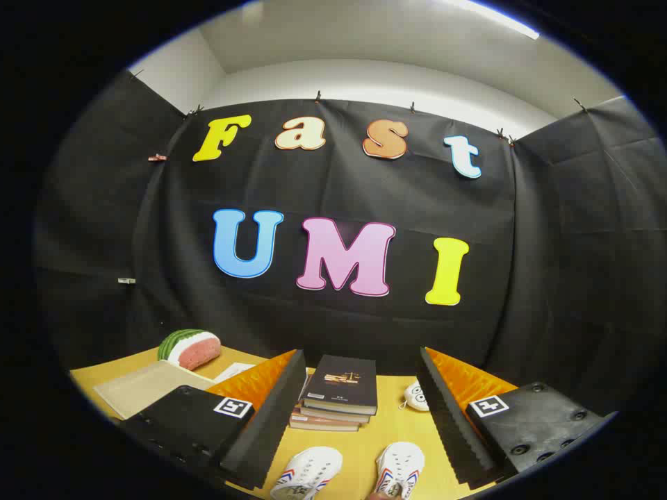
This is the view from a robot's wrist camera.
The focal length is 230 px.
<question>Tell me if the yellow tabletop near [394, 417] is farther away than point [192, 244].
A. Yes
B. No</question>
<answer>B. No</answer>
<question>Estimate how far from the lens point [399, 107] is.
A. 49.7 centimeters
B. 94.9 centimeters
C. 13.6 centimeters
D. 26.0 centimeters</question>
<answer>B. 94.9 centimeters</answer>
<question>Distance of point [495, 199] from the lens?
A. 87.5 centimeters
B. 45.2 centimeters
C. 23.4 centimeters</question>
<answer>A. 87.5 centimeters</answer>
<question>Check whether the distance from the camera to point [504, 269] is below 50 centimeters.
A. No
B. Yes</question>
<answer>A. No</answer>
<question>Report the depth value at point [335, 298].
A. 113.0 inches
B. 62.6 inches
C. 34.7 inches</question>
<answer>C. 34.7 inches</answer>
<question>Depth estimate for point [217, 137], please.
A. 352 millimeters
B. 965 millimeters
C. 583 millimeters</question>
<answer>B. 965 millimeters</answer>
